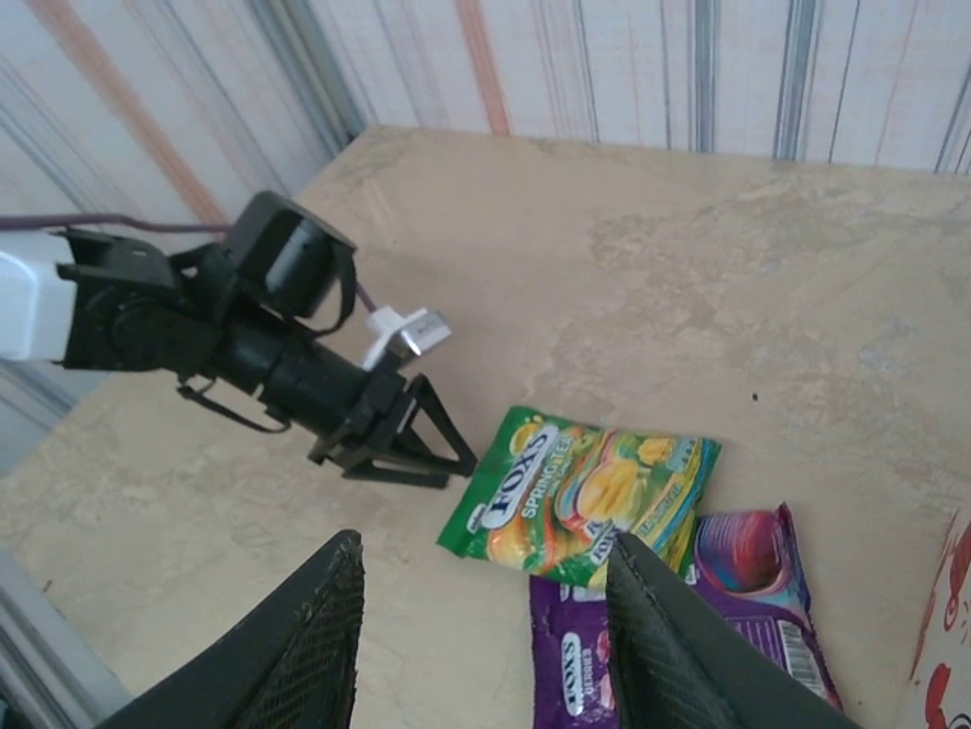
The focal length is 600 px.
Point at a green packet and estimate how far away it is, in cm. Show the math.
Position in the image: (562, 485)
Opposite edges: (470, 482), (693, 521)
Apparent size = √((693 - 470)² + (521 - 482)²) = 226 px
Actual size ≈ 16.2 cm
Distance = focal length · actual size / apparent size = 600 · 16.2 / 226 = 43.0 cm
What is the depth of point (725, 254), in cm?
54.3
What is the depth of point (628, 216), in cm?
61.5
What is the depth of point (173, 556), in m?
0.507
